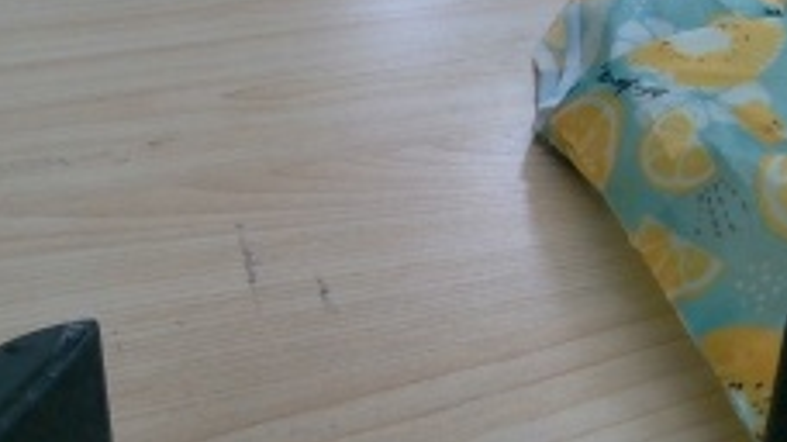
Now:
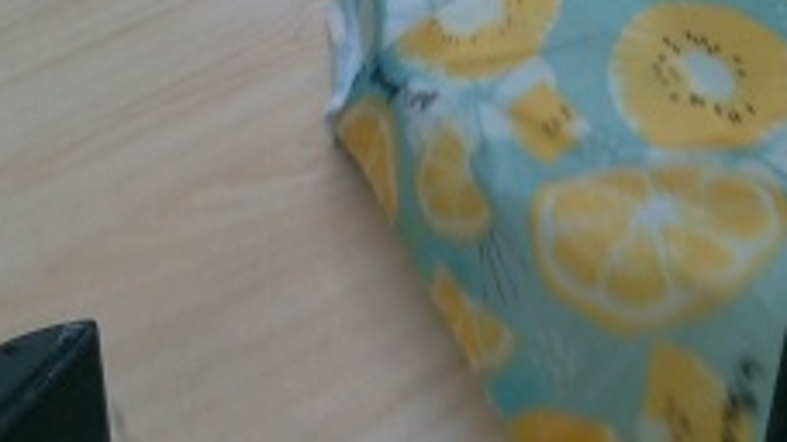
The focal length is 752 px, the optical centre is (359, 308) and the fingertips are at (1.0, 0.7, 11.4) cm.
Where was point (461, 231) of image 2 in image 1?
[682, 184]
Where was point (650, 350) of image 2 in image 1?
out of view
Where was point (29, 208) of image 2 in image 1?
[261, 126]
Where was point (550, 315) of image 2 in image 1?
[763, 248]
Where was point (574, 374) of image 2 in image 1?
[777, 297]
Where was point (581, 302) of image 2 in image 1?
out of view
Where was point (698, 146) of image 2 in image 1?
out of view
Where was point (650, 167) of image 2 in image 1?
out of view
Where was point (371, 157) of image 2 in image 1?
[587, 136]
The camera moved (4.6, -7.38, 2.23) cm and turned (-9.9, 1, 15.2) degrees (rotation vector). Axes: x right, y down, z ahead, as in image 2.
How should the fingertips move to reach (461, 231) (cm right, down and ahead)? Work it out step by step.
Same point in image 1: (682, 184)
Lens distortion: small
Corrected for the turn = (682, 184) rotated by (9.9, -1, -15.2) degrees = (620, -36)
Shift in y = -36 − 231 = -267 px
Pixels from centre = -36 − 308 = -344 px
Depth = (focal length × move down − pixels from centre × move ahead) ÷ shift = (752 × (-7.38) − (-344) × 2.23) ÷ (-267) = (-5549.76 − (-767.12)) ÷ (-267) = -4782.64 ÷ (-267) = 17.9 cm
Right of the camera = (x − centre x) × depth ÷ focal length = (461 − 359) × 17.9 ÷ 752 = 2.4 cm
Down from the camera = (y − centre y) × depth ÷ focal length = (231 − 308) × 17.9 ÷ 752 = -1.8 cm
From the fingertips = (right, down, depth) − fingertips = (2.4, -1.8, 17.9) − (1.0, 0.7, 11.4) = (1.4, -2.5, 6.5) cm
Between the fingers? no
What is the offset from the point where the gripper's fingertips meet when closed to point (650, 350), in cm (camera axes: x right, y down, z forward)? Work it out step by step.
Same point in image 1: out of view, so can't triangulate
Estimated depth ≈ 15.2 cm
Right of the camera = (x − centre x) × depth ÷ focal length = (650 − 359) × 15.2 ÷ 752 = 5.9 cm
Down from the camera = (y − centre y) × depth ÷ focal length = (350 − 308) × 15.2 ÷ 752 = 0.8 cm
From the fingertips = (right, down, depth) − fingertips = (5.9, 0.8, 15.2) − (1.0, 0.7, 11.4) = (4.9, 0.1, 3.8) cm
Between the fingers? no
